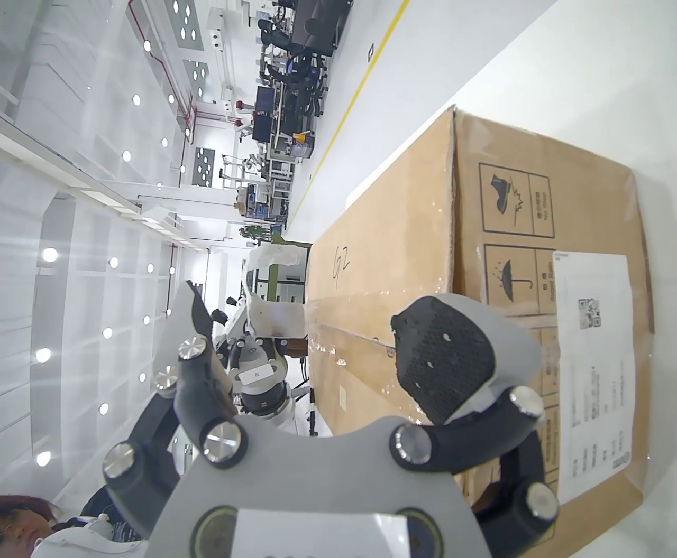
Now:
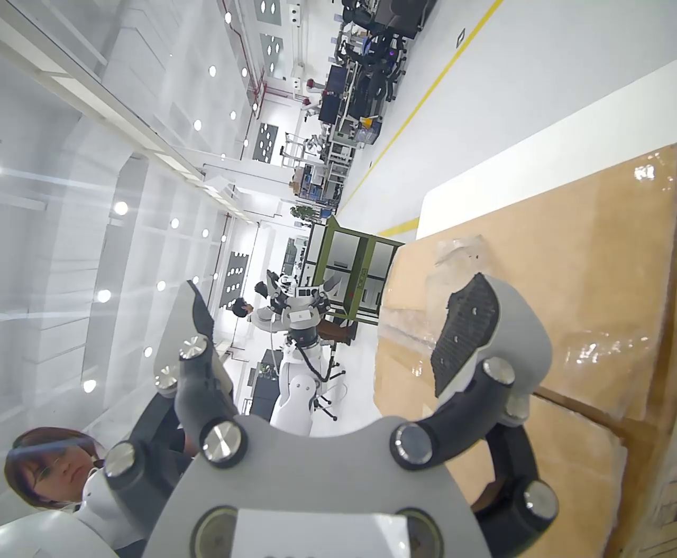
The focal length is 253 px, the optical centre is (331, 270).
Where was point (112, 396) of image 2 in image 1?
[71, 466]
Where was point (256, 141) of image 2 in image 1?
[194, 166]
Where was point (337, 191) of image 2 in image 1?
[283, 206]
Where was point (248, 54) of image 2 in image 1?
[173, 81]
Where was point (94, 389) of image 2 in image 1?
[50, 461]
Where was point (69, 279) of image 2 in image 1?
[1, 342]
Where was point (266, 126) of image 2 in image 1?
[202, 150]
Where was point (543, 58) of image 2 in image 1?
[443, 62]
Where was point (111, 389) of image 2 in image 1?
[68, 458]
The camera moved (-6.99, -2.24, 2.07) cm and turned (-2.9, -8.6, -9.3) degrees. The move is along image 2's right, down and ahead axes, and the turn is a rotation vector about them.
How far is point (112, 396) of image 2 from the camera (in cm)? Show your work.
Same point in image 1: (71, 466)
Lens distortion: too large to triangulate
Depth ≈ 440.2 cm
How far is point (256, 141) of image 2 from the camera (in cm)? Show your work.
Same point in image 1: (194, 166)
Lens distortion: small
Without the rotation = (194, 166) rotated by (2.9, 8.6, 9.3) degrees = (255, 141)
Shift in x = 255 − 256 = -1 px, too small to triangulate
Depth ≈ 594.8 cm
